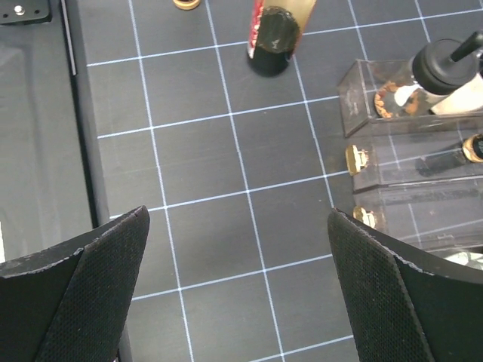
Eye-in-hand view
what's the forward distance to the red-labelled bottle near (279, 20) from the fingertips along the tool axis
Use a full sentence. Counting only the direction the gripper points, the red-labelled bottle near (279, 20) is ahead of the jaw tips by 24.4 cm.
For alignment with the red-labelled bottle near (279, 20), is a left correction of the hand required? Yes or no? no
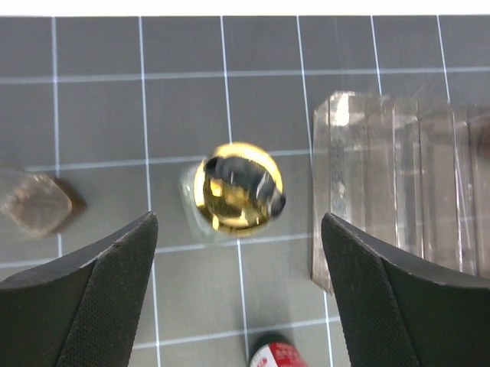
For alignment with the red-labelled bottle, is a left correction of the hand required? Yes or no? no
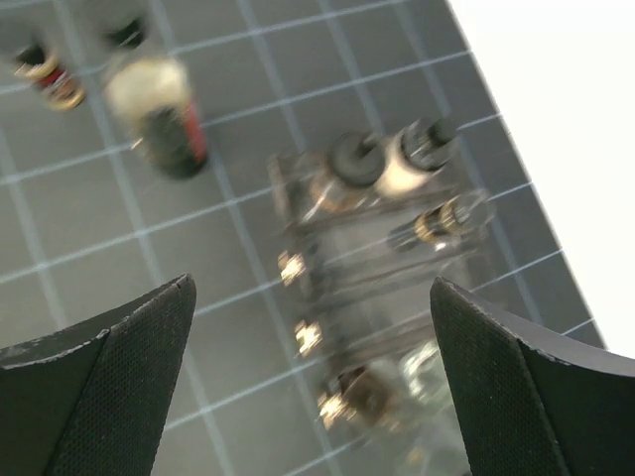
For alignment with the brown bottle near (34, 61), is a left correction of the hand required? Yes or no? yes
